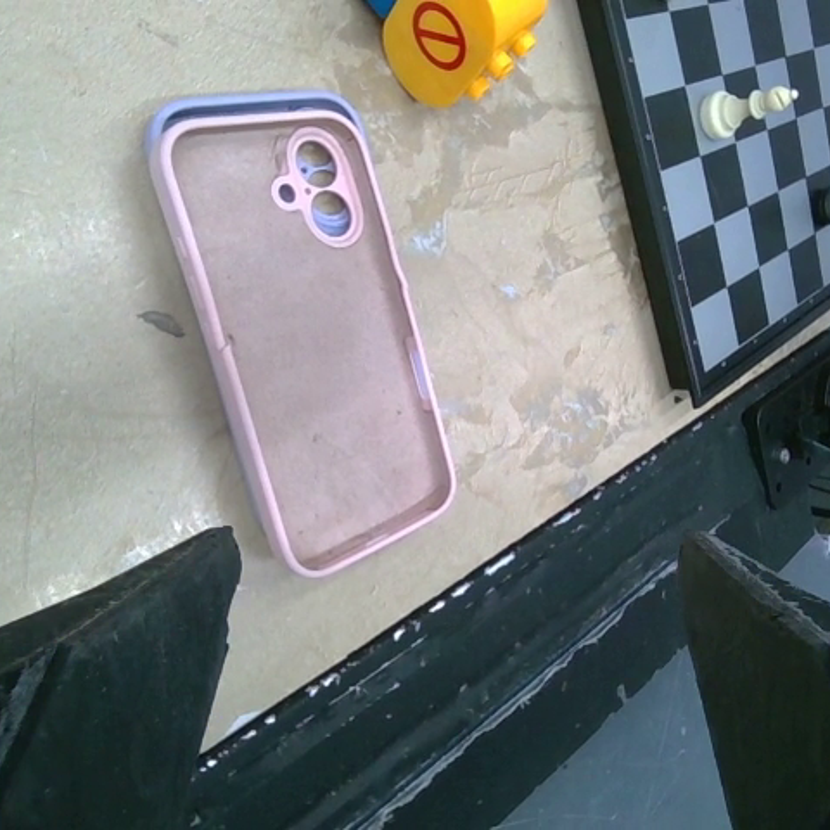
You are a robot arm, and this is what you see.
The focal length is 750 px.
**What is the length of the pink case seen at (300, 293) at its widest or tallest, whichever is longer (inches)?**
6.1 in.

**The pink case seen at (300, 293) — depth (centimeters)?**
The pink case seen at (300, 293) sits about 25.6 cm away.

